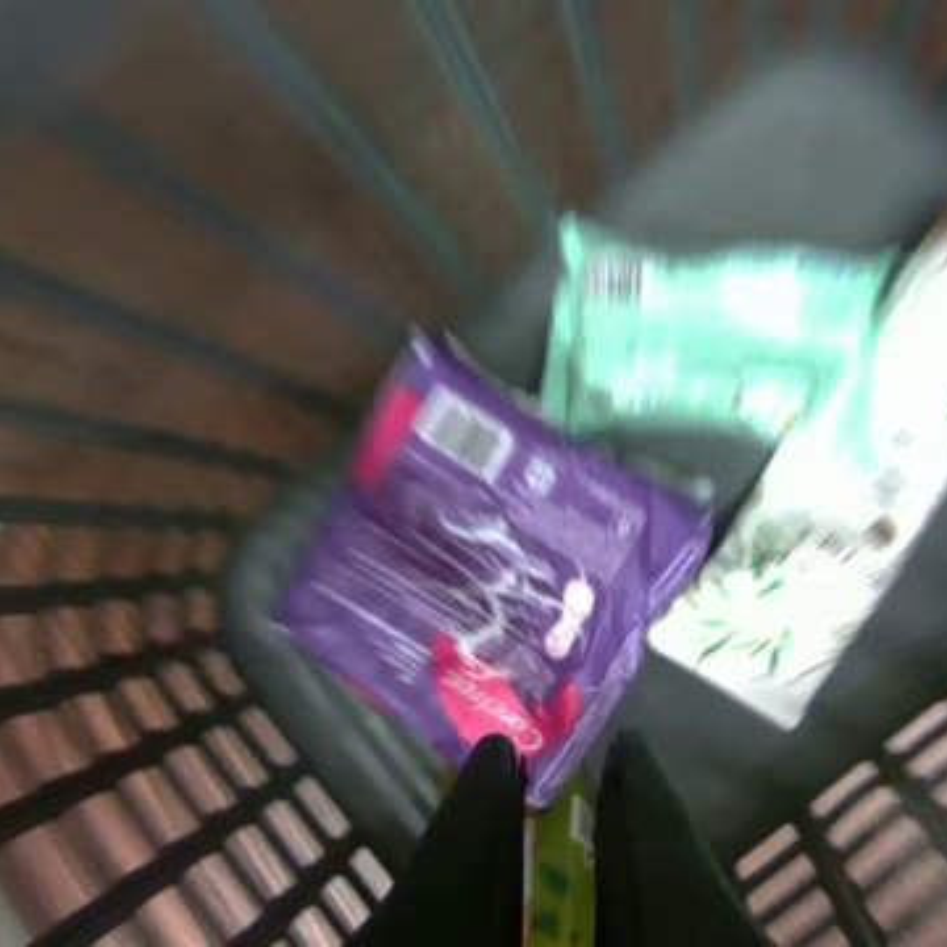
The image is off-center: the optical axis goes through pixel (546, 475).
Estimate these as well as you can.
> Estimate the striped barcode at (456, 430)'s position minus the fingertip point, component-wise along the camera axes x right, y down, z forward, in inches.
(-1.2, -2.0, 8.1)
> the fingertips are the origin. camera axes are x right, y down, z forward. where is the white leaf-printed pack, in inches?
(3.2, 0.7, 8.4)
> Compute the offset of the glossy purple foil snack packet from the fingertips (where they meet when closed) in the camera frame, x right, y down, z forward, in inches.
(-0.5, -0.3, 7.9)
